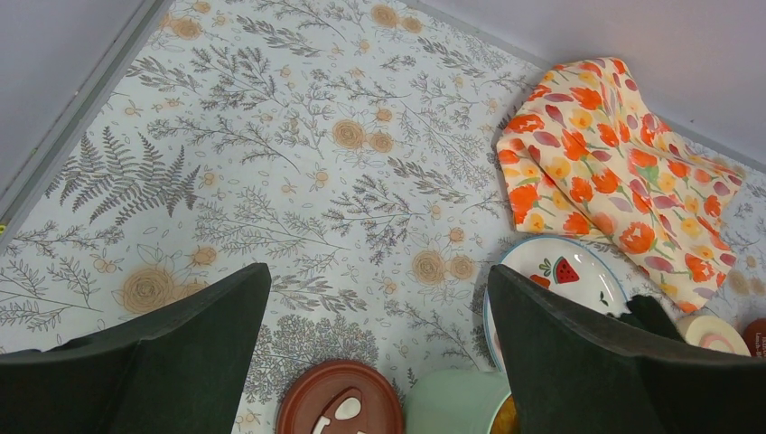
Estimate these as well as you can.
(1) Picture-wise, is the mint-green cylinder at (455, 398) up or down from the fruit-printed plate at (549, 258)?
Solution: down
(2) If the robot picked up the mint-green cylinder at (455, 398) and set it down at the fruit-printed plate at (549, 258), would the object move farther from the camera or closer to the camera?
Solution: farther
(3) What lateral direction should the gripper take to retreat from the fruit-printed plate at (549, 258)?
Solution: left
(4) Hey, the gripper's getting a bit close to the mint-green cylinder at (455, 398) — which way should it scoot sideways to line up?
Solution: right
